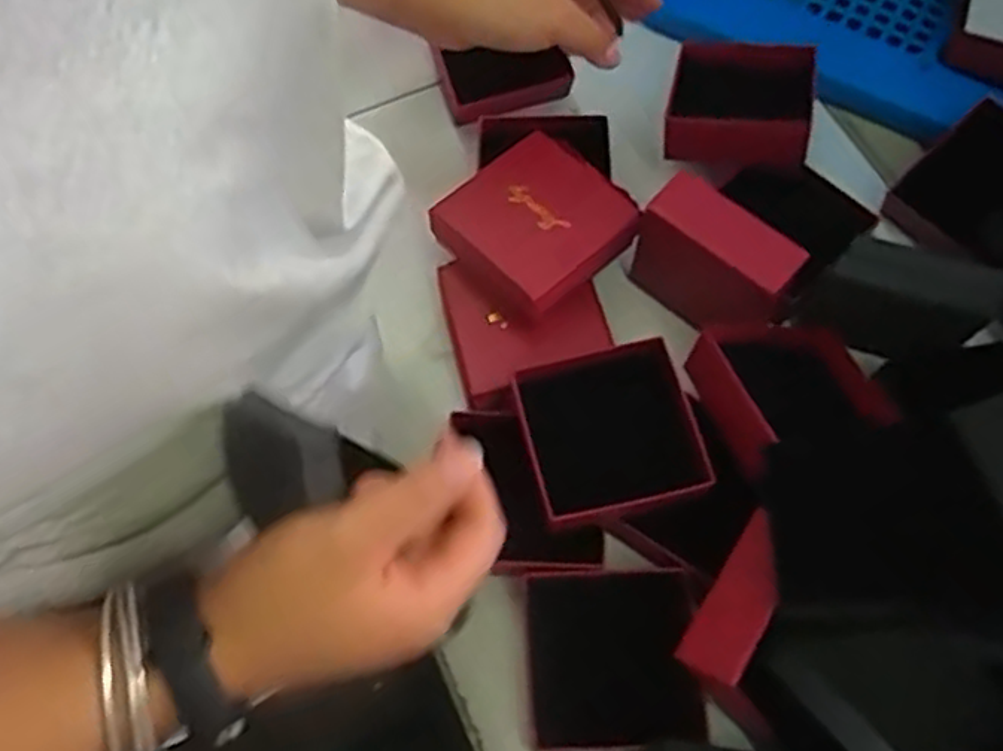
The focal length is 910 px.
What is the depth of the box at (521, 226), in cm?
54.7
